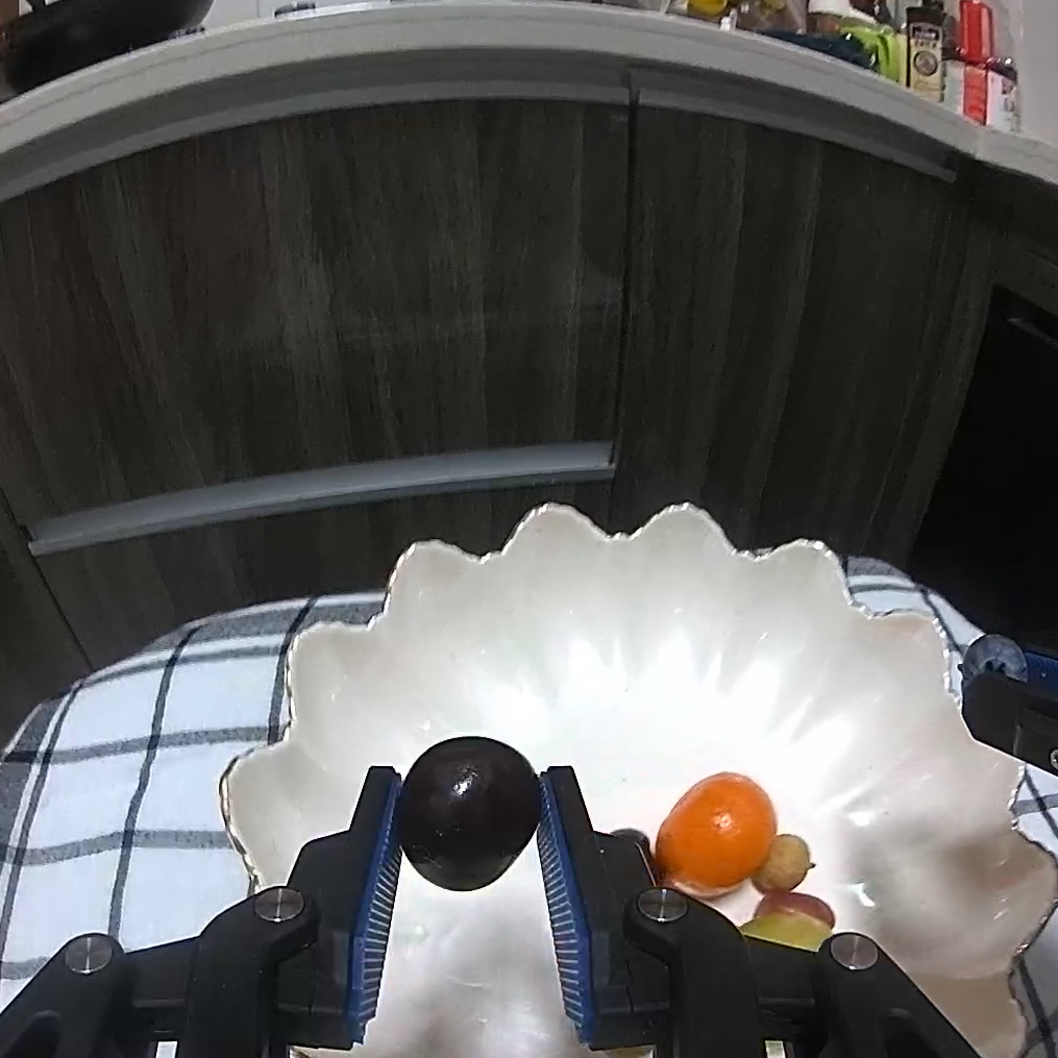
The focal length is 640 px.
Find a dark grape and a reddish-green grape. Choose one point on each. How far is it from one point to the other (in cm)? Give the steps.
Dark grape: pixel (472, 827), depth ≈ 10.7 cm
Reddish-green grape: pixel (790, 920), depth ≈ 16.3 cm
Difference across the image ≈ 11.2 cm
Depth difference = 16.3 - 10.7 = 5.6 cm
Distance = sqrt(difference across the image^2 + depth difference^2) = sqrt(11.2^2 + 5.6^2) = 12.5 cm
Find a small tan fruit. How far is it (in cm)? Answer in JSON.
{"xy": [787, 860], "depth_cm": 19.6}
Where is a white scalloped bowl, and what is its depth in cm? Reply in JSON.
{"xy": [686, 643], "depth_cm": 27.6}
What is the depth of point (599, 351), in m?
0.493
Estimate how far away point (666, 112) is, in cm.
35.1
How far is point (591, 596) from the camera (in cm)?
27.9
